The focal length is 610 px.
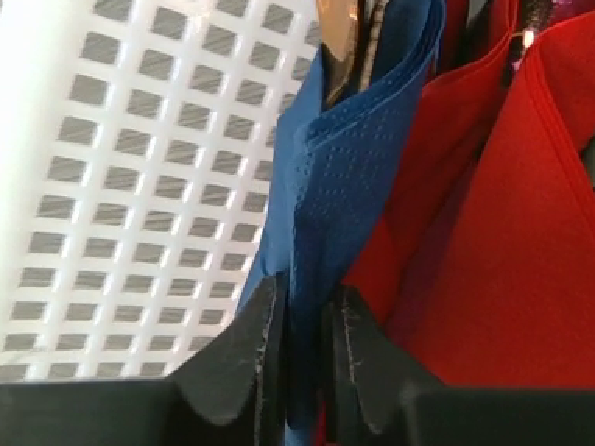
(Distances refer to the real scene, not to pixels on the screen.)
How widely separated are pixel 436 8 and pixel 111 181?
0.09 m

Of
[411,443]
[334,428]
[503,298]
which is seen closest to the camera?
[411,443]

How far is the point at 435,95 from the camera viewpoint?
0.439 ft

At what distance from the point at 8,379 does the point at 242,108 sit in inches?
4.00

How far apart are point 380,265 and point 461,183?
28mm

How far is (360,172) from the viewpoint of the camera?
0.11 metres

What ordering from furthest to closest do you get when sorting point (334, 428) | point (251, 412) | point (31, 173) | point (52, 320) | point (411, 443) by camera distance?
point (52, 320), point (31, 173), point (334, 428), point (251, 412), point (411, 443)

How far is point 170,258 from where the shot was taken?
0.579 ft

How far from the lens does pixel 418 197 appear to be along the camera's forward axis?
0.472 ft

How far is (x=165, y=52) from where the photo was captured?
0.15 m

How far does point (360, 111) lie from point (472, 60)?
0.188 feet

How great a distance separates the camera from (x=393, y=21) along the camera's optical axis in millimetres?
116

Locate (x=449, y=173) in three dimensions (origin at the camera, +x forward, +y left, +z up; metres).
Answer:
(0.143, -0.036, 0.012)

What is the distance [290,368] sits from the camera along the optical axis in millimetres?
117

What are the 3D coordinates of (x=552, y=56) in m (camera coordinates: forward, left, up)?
(0.124, -0.053, 0.034)

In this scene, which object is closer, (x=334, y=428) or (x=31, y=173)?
(x=334, y=428)

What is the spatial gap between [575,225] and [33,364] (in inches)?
5.71

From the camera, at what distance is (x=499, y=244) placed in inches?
5.02

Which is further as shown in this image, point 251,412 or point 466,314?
point 466,314

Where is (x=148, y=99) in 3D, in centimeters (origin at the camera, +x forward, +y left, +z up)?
(15.2, 3.6, 3.0)

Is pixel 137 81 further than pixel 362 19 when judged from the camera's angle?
Yes

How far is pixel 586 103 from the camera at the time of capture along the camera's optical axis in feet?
0.41
